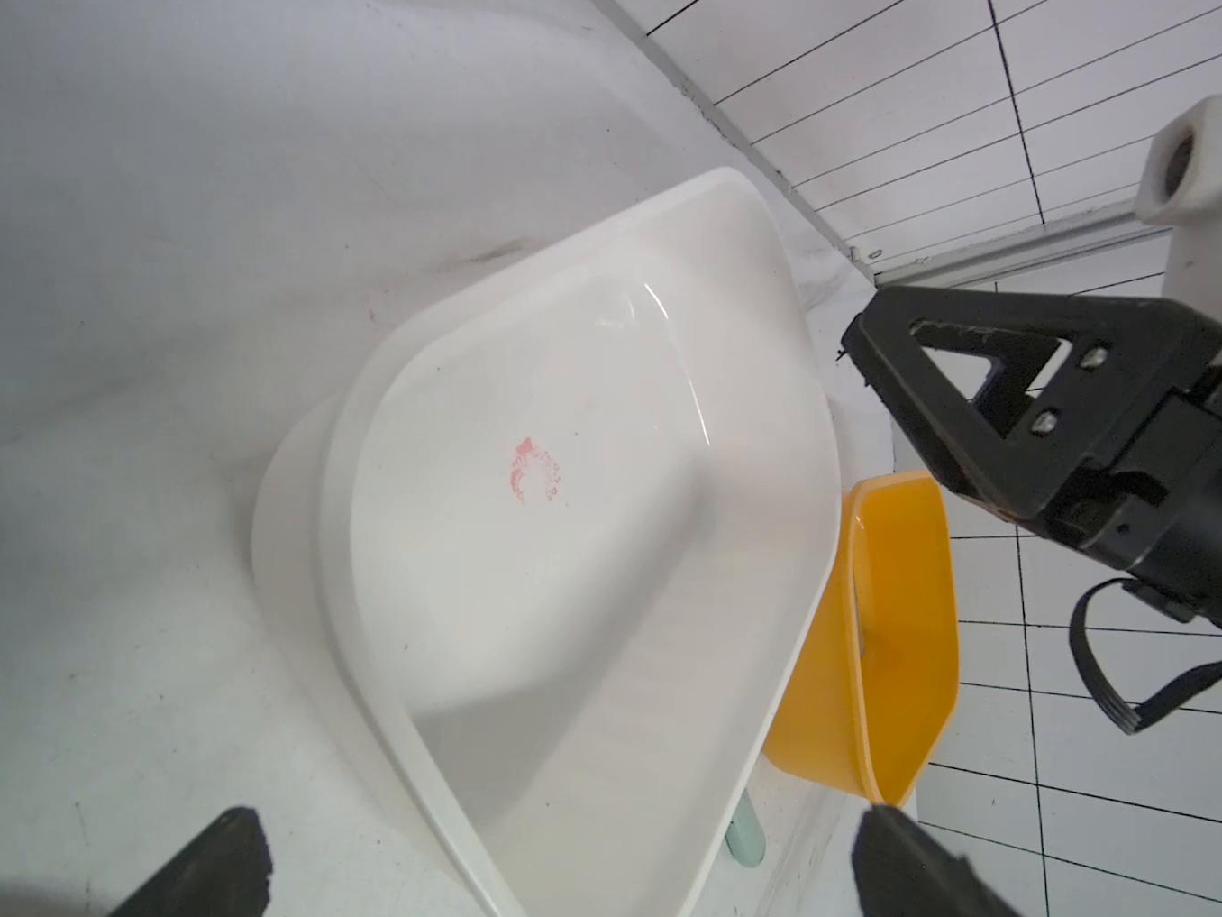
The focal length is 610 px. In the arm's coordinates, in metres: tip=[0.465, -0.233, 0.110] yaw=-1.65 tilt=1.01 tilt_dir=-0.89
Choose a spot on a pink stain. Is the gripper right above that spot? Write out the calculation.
Pink stain: at (531, 454)
Spot straight below the gripper: (285, 744)
Gap right in the picture ≈ 0.083 m
Gap up in the picture ≈ 0.081 m
Picture right, in the arm's axes = (cos(yaw), sin(yaw)) = (cos(-1.65), sin(-1.65)) = (-0.079, -0.997)
Picture up, in the arm's axes = (-sin(yaw), cos(yaw)) = (0.997, -0.079)
Move = gap right · picture right + gap up · picture up = 0.083 · (-0.079, -0.997) + 0.081 · (0.997, -0.079) = (0.074, -0.089) m
Goal = tip + move = (0.465, -0.233) + (0.074, -0.089) = (0.539, -0.322) m
Distance to move = √(0.074² + (-0.089)²) = 0.116 m
Lined up (within 0.02 m)? 0.116 ≥ 0.02, so no
